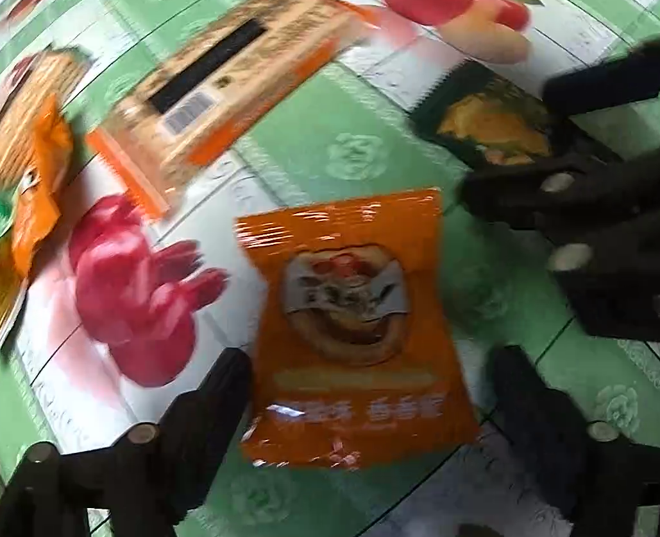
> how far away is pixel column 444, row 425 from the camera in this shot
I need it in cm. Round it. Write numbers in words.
Nine centimetres
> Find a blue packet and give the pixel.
Blue packet not found
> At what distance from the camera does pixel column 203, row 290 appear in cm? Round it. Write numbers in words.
Fourteen centimetres
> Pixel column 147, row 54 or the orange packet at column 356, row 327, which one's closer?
The orange packet at column 356, row 327
